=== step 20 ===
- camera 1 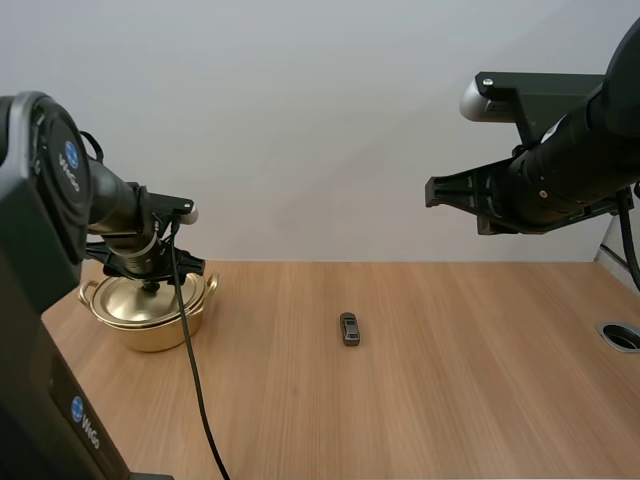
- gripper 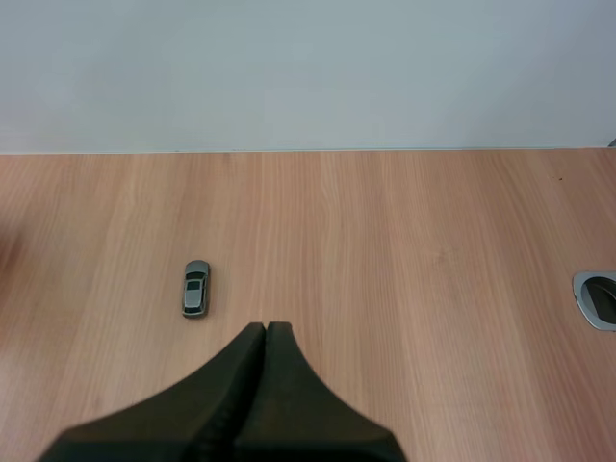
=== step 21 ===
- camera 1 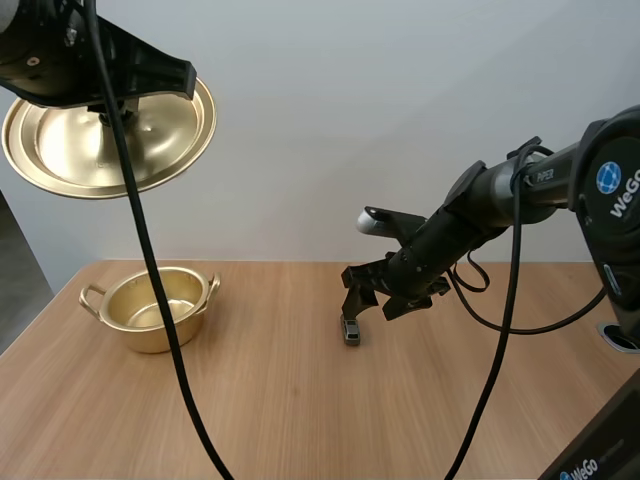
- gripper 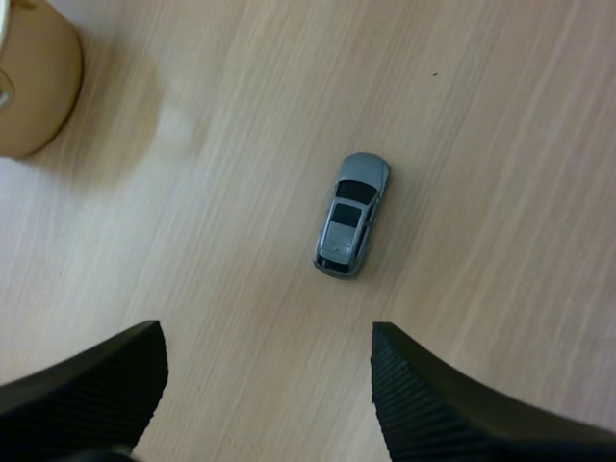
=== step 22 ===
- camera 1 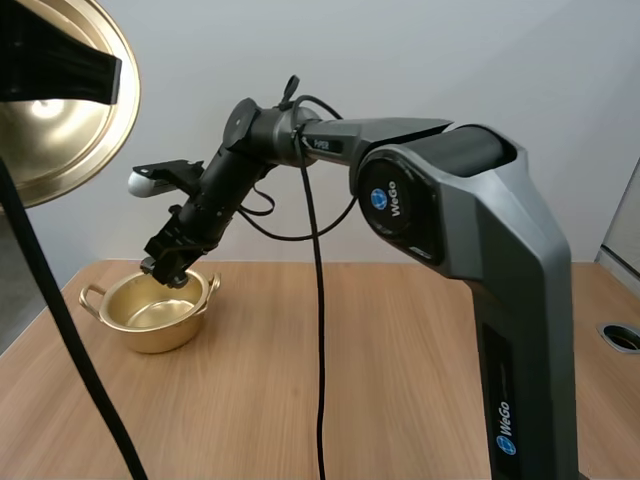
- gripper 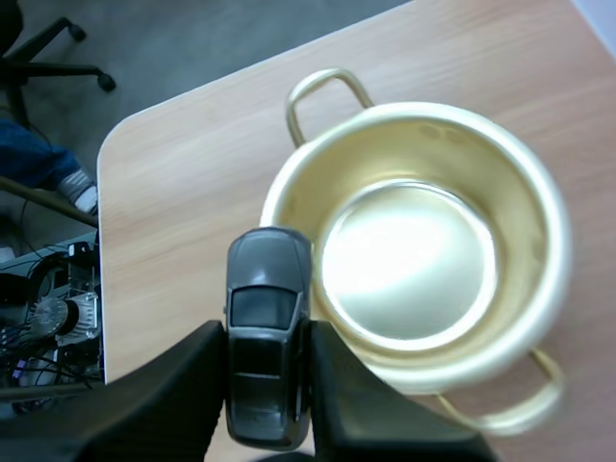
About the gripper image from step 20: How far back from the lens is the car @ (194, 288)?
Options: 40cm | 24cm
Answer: 40cm
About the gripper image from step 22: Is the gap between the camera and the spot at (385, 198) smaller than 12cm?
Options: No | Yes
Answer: No
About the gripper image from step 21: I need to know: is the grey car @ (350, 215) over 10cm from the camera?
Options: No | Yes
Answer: Yes
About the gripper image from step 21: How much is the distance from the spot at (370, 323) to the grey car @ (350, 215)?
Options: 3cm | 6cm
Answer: 6cm
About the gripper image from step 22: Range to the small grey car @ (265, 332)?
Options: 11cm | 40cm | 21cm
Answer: 11cm
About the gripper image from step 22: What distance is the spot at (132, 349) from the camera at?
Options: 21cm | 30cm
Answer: 30cm
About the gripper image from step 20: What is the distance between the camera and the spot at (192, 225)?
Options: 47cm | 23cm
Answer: 47cm
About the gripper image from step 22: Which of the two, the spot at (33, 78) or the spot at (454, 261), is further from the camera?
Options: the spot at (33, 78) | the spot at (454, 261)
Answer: the spot at (33, 78)
